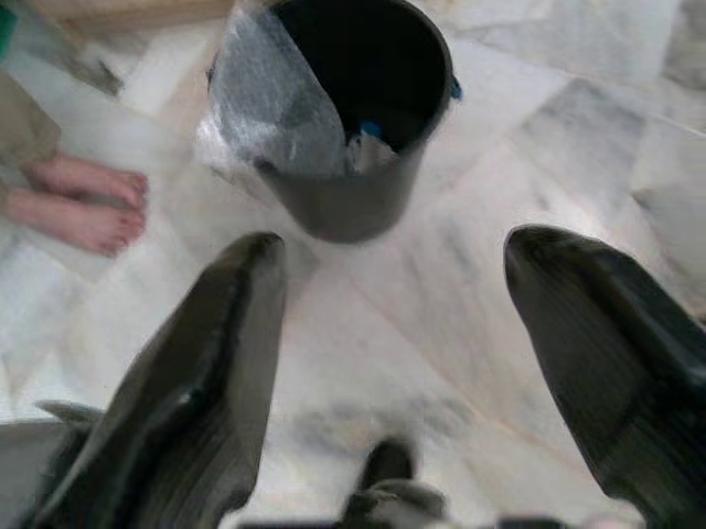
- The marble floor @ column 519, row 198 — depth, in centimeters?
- 75.2 cm.
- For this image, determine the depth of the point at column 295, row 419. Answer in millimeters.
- 674 mm.
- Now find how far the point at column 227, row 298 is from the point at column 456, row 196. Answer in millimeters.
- 731 mm.
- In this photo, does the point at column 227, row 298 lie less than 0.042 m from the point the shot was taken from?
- No.
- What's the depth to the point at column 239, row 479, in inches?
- 2.8 in.
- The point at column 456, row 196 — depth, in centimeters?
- 76.1 cm.
